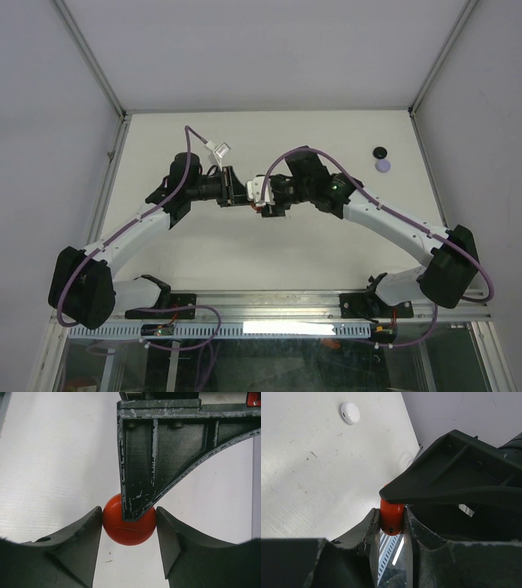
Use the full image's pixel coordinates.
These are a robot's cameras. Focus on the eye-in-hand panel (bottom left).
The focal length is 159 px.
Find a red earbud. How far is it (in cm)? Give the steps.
Pixel: (129, 530)
Opposite edges: (103, 511), (153, 532)
Span in pixels = sqrt((153 - 103)^2 + (532 - 511)^2) = 54 px
Actual span ≈ 4.8 cm
Distance = focal length * actual span / span in pixels = 159 * 4.8 / 54 = 14.1 cm
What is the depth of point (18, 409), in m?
0.29
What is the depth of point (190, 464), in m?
0.11
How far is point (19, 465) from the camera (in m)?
0.28
